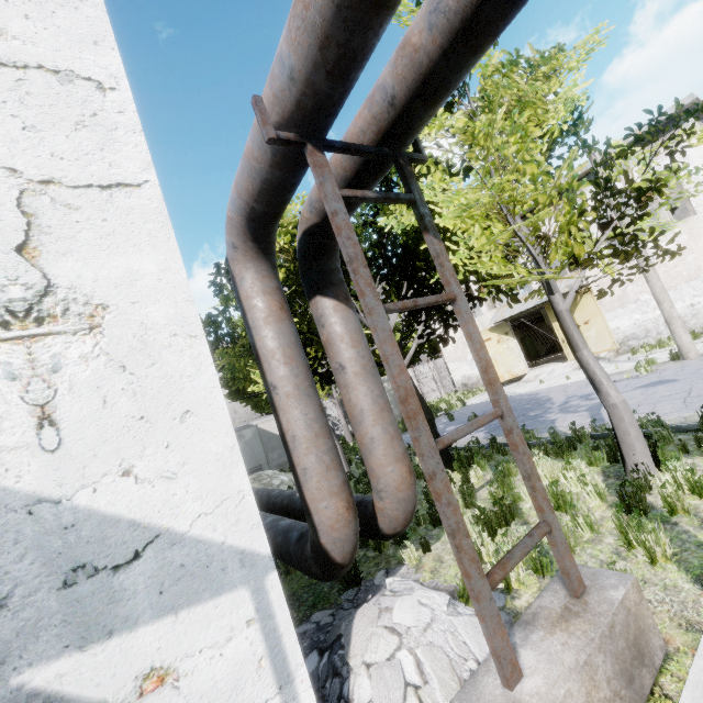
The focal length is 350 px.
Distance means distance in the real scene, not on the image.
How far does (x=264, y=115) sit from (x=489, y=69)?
5.21 m

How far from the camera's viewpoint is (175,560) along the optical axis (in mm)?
2594

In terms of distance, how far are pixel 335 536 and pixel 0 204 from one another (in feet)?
13.6

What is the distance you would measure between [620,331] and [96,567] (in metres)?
24.1

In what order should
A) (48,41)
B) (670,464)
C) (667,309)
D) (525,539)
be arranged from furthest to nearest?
1. (667,309)
2. (670,464)
3. (48,41)
4. (525,539)

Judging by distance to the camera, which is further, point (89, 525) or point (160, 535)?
point (160, 535)

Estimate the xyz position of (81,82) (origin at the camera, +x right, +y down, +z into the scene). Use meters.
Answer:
(-2.54, -2.53, 3.31)

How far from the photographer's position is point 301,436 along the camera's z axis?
152 inches

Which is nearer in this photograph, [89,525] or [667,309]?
[89,525]

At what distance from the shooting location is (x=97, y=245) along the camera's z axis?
2.96 meters

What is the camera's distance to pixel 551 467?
6.60 metres

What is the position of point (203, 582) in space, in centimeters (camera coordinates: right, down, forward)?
(-111, 174, 264)

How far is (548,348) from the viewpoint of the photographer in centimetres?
3497

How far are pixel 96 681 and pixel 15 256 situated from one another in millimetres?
2979

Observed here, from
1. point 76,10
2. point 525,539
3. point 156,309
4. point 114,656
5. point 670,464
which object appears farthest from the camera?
point 670,464

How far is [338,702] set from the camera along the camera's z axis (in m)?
3.28

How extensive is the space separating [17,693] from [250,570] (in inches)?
55.0

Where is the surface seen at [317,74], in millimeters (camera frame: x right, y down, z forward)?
(-228, -1886, 2391)

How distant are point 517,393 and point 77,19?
20.6 m

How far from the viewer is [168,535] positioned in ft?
8.59

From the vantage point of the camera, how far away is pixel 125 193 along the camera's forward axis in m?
3.21

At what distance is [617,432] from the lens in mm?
5828

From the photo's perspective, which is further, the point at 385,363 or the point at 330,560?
the point at 330,560
